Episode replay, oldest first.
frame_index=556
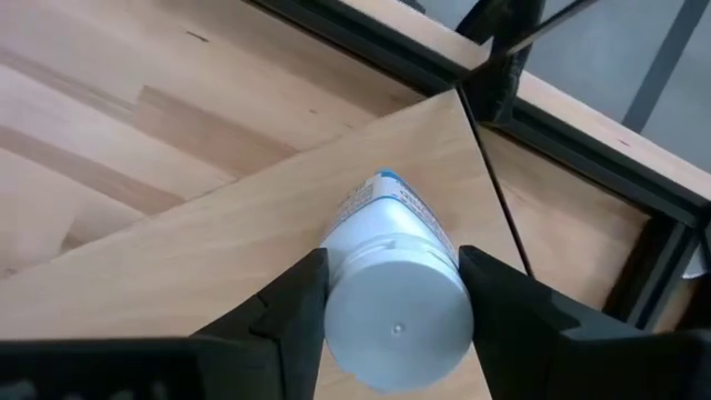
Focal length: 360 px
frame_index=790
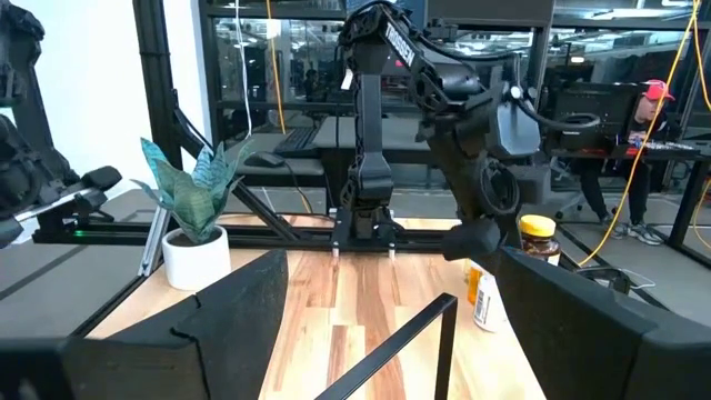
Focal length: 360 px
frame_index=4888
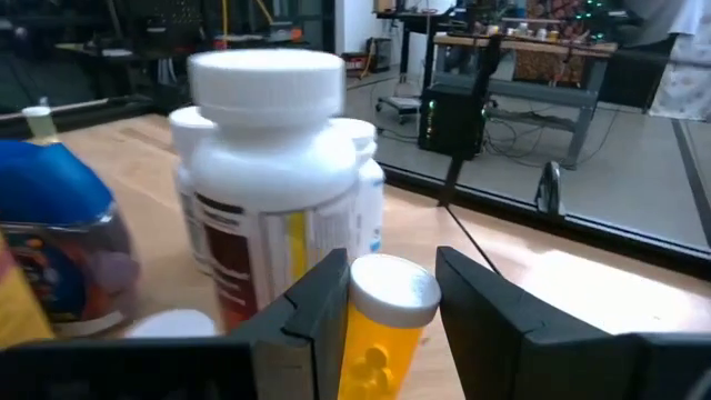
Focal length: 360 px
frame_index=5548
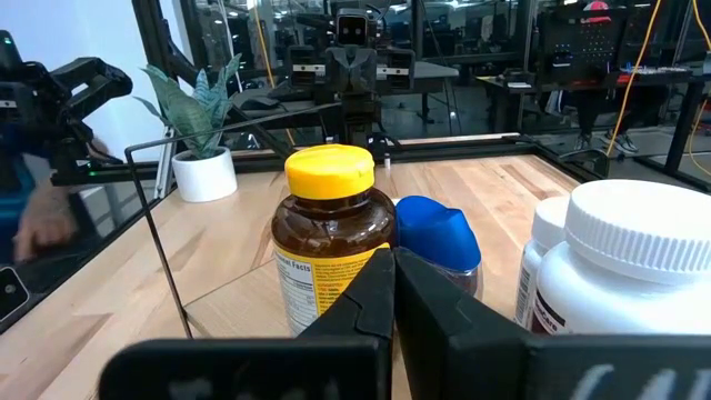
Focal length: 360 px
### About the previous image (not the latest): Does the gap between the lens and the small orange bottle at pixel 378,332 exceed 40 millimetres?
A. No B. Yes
B

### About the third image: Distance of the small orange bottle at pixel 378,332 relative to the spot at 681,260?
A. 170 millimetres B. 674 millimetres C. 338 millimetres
C

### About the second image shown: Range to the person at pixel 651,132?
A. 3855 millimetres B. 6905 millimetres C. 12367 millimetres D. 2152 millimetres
D

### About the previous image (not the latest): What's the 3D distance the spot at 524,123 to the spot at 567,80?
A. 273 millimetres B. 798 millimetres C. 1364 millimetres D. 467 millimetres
D

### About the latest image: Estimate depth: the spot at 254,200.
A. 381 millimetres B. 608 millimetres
B

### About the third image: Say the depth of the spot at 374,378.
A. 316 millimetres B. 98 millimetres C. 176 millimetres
B

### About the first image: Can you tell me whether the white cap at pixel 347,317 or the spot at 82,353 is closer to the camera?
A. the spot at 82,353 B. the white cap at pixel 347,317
A

